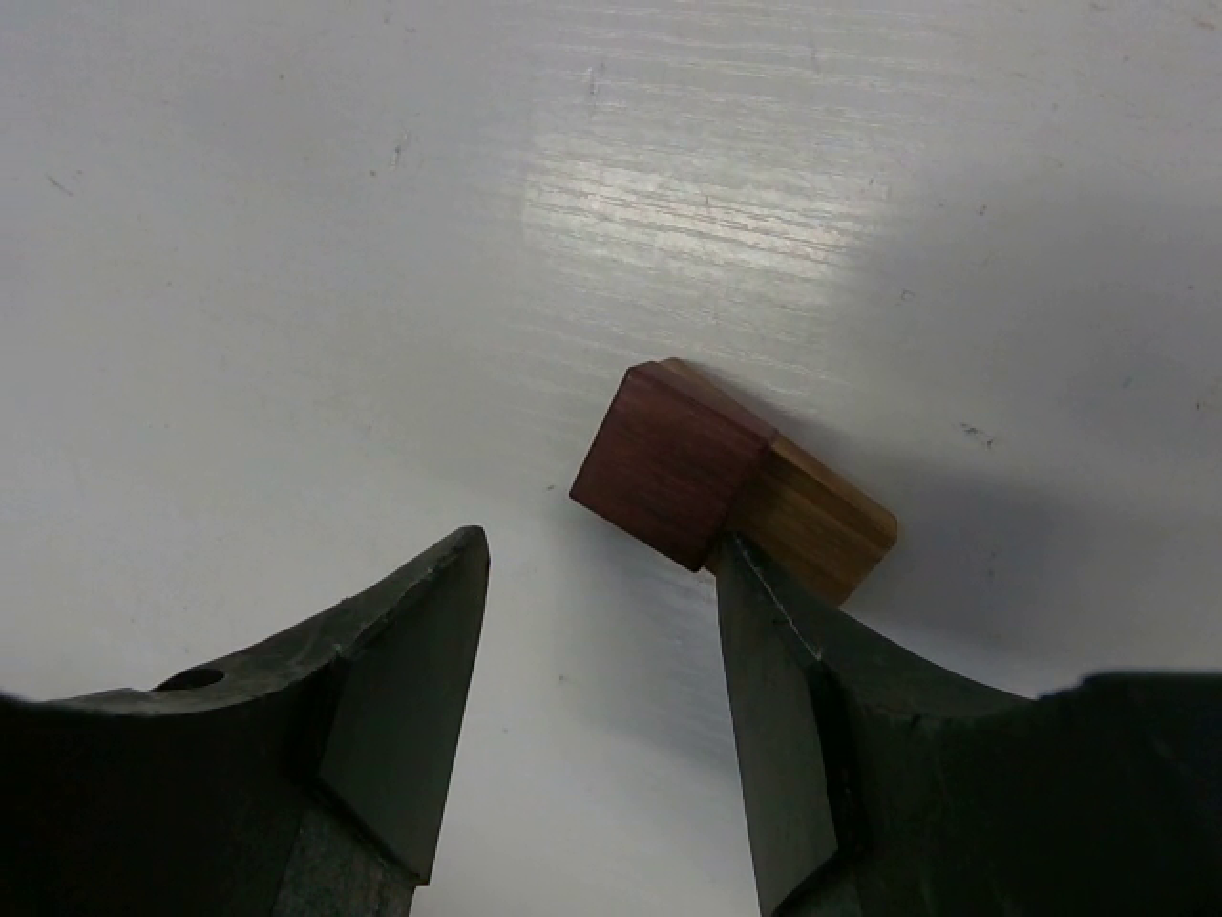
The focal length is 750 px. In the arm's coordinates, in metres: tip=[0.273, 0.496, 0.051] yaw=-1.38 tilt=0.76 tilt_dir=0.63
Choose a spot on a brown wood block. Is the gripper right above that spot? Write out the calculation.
Brown wood block: pixel (684, 467)
Going straight down, the gripper lands at: (647, 514)
Gap right in the image ≈ 0.018 m
Gap up in the image ≈ 0.018 m
Image right, in the arm's axes = (cos(yaw), sin(yaw)) = (cos(-1.38), sin(-1.38)) = (0.190, -0.982)
Image up, in the arm's axes = (-sin(yaw), cos(yaw)) = (0.982, 0.190)
Move = gap right * image right + gap up * image up = 0.018 * (0.190, -0.982) + 0.018 * (0.982, 0.190) = (0.021, -0.014) m
Goal = tip + move = (0.273, 0.496) + (0.021, -0.014) = (0.294, 0.482) m
Distance to move = sqrt(0.021^2 + (-0.014)^2) = 0.025 m
Lined up (within 0.02 m)? 0.025 >= 0.02, so no
